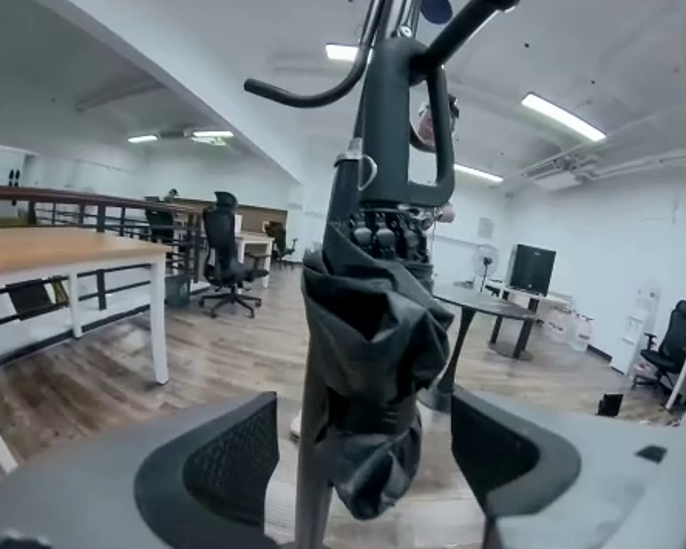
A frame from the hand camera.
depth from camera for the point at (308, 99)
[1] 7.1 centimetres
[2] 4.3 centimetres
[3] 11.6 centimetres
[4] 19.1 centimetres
[4] 19.1 centimetres
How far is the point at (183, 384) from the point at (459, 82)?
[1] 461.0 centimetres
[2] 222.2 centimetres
[1] 461.0 centimetres
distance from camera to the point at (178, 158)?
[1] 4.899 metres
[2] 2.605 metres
[1] 4.899 metres
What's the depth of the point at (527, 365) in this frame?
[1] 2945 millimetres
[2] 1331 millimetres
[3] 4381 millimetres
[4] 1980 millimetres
[4] 1980 millimetres
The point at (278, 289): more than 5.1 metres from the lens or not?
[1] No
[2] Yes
[1] No
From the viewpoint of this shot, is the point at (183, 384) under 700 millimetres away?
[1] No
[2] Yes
[1] No
